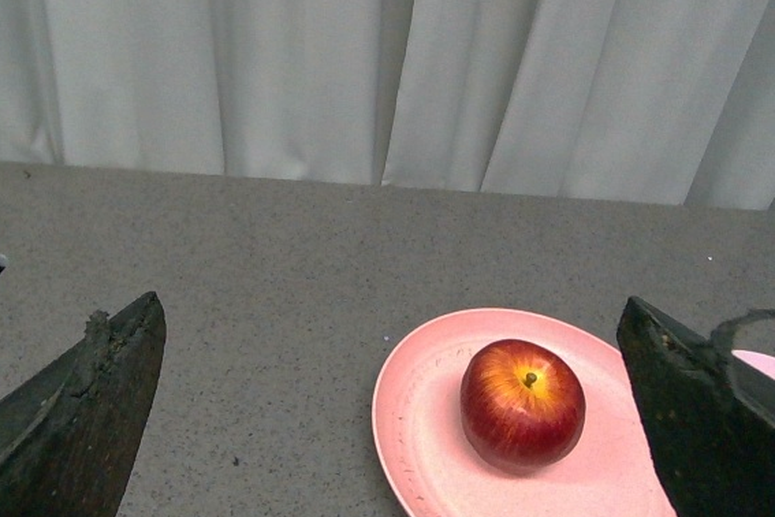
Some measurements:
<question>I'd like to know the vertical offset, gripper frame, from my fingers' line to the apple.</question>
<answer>You need 20.2 cm down.</answer>
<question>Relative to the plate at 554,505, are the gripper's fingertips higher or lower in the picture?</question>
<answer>The gripper's fingertips are higher in the picture.</answer>
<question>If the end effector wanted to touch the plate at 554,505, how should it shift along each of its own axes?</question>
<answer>13.2 cm right, 27.4 cm down and 13.1 cm forward in the hand's frame.</answer>
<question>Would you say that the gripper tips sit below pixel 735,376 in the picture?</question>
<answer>No.</answer>
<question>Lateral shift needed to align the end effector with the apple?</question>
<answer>My estimate is 10.6 cm right.</answer>
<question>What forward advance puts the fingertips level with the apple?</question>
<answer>15.8 cm or so.</answer>
